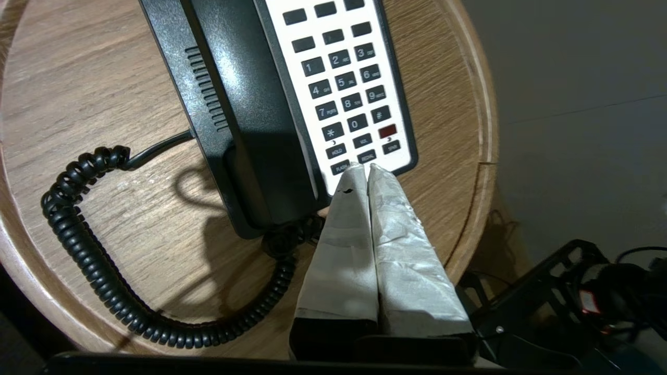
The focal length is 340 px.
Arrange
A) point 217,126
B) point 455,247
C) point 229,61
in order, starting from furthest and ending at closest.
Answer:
point 455,247 → point 217,126 → point 229,61

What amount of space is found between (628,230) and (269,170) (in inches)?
35.27

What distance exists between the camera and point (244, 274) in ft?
0.892

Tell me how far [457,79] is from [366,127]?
133 millimetres

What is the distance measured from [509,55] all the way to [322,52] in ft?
2.431

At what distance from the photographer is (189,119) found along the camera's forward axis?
209mm

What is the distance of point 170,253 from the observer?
0.820ft

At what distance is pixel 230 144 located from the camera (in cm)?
21.6

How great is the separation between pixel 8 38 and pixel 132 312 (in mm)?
194

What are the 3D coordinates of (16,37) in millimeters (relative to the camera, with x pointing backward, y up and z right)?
(-217, 101, -206)

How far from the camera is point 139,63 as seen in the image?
0.784 feet

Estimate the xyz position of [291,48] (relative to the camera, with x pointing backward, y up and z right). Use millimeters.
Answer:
(-223, 95, -29)

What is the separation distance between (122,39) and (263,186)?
0.153 m

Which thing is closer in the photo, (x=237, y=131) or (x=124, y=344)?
(x=237, y=131)

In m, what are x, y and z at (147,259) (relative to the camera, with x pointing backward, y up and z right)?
(-0.245, -0.048, -0.136)

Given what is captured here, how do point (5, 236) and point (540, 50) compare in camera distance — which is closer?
point (5, 236)

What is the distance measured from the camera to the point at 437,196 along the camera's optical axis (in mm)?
327

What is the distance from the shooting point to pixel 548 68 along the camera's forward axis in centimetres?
73.3

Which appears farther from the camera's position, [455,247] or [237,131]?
[455,247]

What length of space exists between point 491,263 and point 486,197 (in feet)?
2.878

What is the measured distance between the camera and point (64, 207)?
217mm

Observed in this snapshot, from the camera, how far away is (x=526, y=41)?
0.743 meters

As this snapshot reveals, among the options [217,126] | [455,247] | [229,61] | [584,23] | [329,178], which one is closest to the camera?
[229,61]
